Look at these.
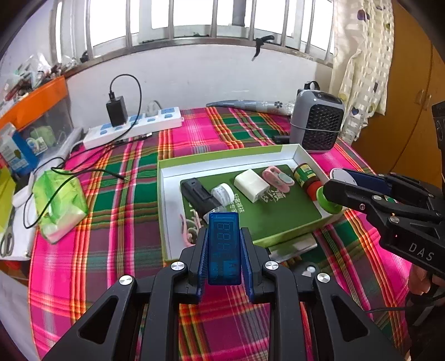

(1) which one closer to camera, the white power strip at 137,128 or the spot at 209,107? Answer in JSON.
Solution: {"estimate": "white power strip at 137,128"}
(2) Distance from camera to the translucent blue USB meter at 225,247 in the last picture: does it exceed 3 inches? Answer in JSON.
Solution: {"estimate": true}
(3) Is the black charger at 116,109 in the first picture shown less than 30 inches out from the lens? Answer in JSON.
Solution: {"estimate": true}
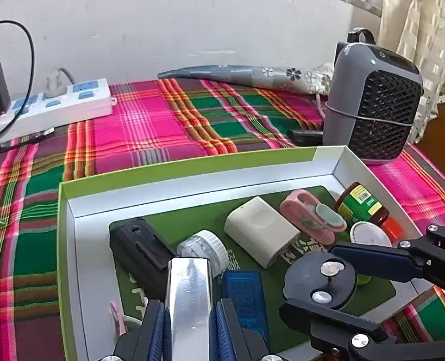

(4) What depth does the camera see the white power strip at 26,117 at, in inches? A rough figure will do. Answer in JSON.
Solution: {"estimate_in": 10}
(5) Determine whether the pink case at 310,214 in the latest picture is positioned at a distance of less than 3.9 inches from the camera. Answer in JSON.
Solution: {"estimate": false}
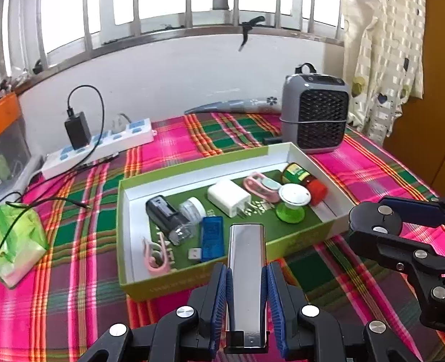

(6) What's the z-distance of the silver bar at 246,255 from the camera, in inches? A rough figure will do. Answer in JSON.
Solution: {"estimate_in": 5}
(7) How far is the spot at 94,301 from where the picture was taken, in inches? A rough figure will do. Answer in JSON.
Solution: {"estimate_in": 7}
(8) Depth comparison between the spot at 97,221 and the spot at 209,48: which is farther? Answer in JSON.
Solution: {"estimate": "spot at 209,48"}
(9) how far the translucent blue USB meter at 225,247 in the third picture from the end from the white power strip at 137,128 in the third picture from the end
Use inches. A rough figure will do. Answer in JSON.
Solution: {"estimate_in": 14}
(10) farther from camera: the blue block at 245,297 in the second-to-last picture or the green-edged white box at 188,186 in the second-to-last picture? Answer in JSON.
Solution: {"estimate": "green-edged white box"}
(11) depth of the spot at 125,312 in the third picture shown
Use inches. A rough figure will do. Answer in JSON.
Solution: {"estimate_in": 6}
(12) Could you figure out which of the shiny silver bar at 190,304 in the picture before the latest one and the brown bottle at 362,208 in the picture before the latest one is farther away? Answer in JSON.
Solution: {"estimate": "brown bottle"}
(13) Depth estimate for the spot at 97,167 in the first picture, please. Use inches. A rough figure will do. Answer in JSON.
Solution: {"estimate_in": 11}
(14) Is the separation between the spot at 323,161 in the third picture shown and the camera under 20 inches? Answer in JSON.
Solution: {"estimate": true}
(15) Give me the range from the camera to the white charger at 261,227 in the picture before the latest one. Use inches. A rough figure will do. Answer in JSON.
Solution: {"estimate_in": 7}
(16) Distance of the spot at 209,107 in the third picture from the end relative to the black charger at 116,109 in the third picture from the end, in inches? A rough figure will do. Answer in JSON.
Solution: {"estimate_in": 10}
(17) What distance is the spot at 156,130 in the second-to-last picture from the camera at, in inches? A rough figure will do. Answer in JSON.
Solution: {"estimate_in": 12}
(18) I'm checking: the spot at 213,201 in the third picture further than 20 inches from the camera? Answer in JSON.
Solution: {"estimate": false}
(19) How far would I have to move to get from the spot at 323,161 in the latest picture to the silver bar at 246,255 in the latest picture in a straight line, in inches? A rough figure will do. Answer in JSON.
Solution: {"estimate_in": 11}
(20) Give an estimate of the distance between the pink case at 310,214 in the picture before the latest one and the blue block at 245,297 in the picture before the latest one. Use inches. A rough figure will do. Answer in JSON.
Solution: {"estimate_in": 3}
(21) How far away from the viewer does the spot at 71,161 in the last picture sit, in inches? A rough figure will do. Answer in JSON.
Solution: {"estimate_in": 14}
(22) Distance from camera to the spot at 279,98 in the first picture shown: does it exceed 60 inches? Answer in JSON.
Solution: {"estimate": false}
